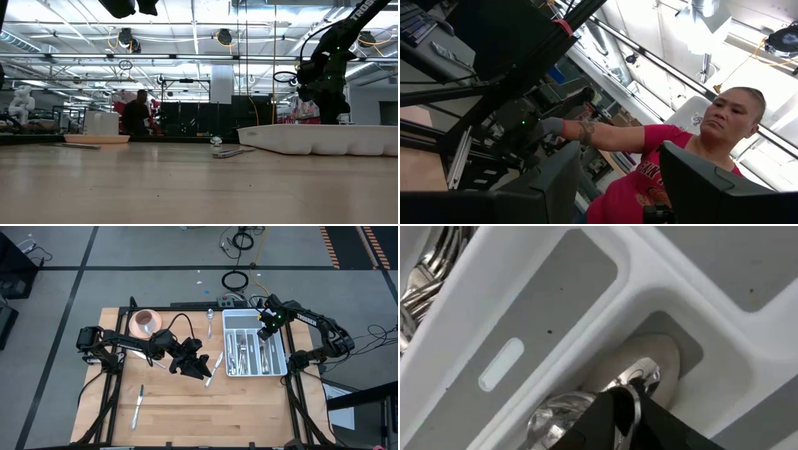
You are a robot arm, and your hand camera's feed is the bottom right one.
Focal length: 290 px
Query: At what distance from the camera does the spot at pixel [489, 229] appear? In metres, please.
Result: Somewhere near 0.115 m.
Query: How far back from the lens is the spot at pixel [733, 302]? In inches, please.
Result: It's 5.3 in away.
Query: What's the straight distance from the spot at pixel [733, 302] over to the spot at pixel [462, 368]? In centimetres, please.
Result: I'd say 15.9 cm.
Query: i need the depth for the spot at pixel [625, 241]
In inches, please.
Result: Depth: 4.1 in.
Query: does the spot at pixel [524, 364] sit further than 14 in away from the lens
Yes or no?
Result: no
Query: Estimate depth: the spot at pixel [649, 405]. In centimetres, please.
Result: It's 9.3 cm away.
